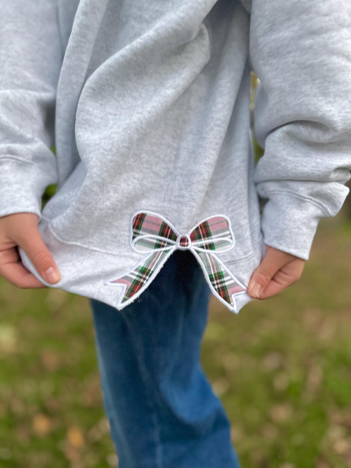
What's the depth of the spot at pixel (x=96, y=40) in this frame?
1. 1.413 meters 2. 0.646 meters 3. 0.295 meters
2. 0.646 meters

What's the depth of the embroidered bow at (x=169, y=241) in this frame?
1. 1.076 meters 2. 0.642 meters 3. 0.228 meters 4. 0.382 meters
2. 0.642 meters

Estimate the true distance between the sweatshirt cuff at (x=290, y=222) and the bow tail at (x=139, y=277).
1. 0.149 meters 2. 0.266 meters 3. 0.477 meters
1. 0.149 meters

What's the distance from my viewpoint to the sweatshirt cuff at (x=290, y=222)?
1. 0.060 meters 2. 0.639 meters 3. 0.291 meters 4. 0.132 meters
2. 0.639 meters

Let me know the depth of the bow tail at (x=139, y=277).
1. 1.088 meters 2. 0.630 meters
2. 0.630 meters

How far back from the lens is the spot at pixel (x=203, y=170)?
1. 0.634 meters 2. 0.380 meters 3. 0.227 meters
1. 0.634 meters

